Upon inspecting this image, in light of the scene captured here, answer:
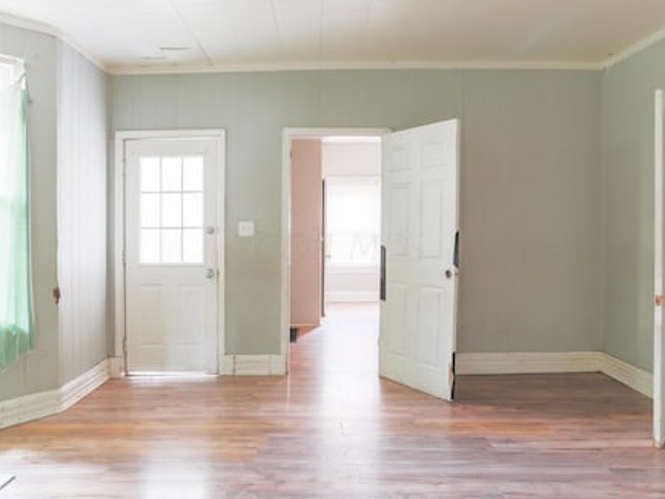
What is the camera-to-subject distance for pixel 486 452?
3.00 metres

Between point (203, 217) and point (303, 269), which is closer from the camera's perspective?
point (203, 217)

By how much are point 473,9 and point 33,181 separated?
3176 mm

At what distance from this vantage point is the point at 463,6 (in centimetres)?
337

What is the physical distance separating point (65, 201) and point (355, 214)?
6095 mm

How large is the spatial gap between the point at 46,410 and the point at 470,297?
3412mm

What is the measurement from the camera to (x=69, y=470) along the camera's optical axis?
2770mm

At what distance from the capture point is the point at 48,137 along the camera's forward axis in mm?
3613

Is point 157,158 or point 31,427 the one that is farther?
point 157,158

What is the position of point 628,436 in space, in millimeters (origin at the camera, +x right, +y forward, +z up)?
(1822, 3237, -1152)

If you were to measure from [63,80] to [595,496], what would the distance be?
420 centimetres

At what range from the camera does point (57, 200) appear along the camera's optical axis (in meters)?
3.68

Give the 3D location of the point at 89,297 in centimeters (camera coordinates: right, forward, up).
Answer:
(-197, 421, -39)

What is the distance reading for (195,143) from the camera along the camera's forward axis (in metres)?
4.57

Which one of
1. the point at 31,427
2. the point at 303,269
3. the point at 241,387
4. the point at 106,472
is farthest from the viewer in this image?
the point at 303,269

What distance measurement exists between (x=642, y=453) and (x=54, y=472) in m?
3.24

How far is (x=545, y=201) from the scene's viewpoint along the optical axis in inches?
180

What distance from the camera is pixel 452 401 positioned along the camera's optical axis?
3.89 m

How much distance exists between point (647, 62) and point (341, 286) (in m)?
6.12

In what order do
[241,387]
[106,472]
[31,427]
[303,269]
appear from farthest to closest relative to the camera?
[303,269] → [241,387] → [31,427] → [106,472]

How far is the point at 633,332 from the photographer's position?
13.8ft

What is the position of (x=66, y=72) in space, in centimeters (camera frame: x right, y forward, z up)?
(-196, 380, 130)

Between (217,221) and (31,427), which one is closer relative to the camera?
(31,427)
